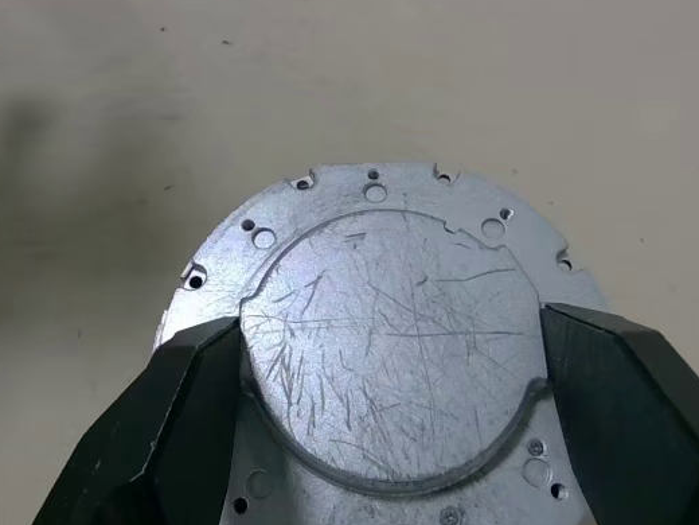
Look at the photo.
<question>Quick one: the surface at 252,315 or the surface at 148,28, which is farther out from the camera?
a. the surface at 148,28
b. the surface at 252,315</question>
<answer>a. the surface at 148,28</answer>
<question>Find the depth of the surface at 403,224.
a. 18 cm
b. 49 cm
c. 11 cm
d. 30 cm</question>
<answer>c. 11 cm</answer>
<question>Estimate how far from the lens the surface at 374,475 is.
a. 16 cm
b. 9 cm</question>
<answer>b. 9 cm</answer>
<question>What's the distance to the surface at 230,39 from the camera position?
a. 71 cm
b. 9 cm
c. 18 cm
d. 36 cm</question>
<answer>c. 18 cm</answer>
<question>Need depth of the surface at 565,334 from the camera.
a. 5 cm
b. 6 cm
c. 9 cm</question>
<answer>c. 9 cm</answer>
